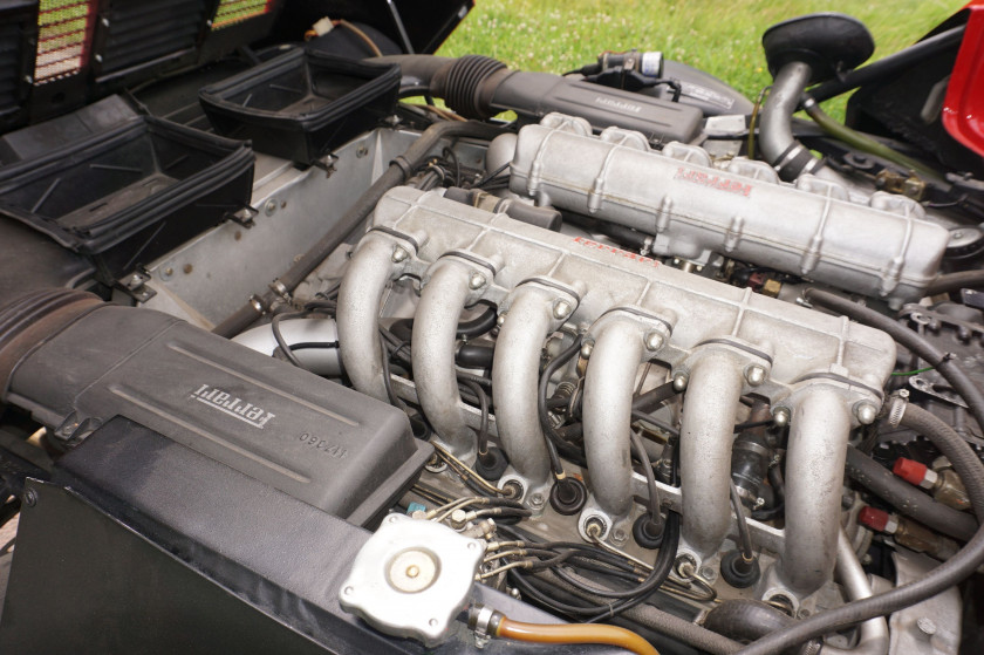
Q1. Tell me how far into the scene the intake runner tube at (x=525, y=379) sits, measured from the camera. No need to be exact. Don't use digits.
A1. sixty-two centimetres

